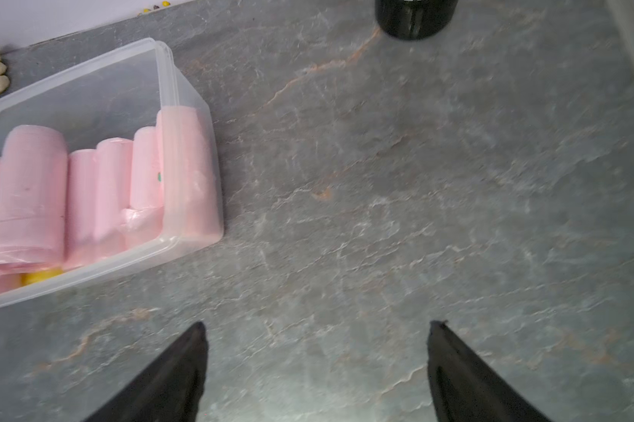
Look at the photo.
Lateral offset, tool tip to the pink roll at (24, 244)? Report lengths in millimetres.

263 to the left

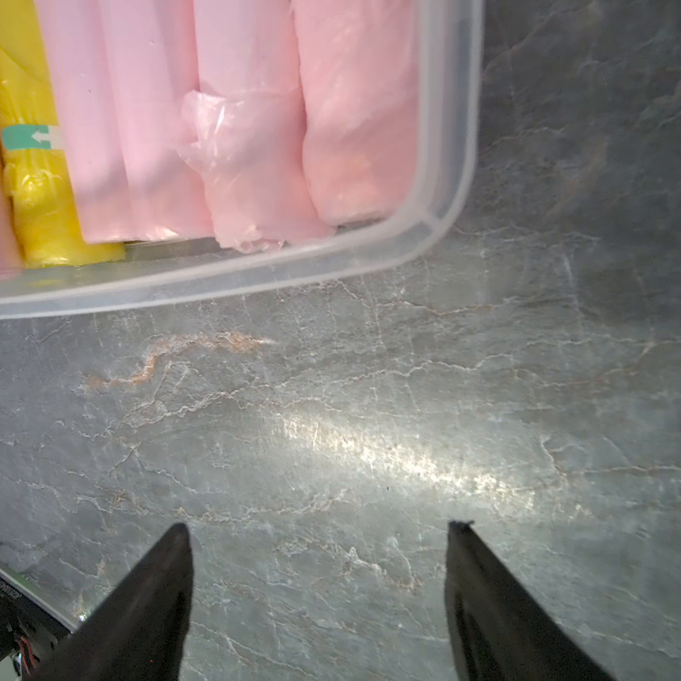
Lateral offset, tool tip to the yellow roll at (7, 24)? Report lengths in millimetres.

137 to the left

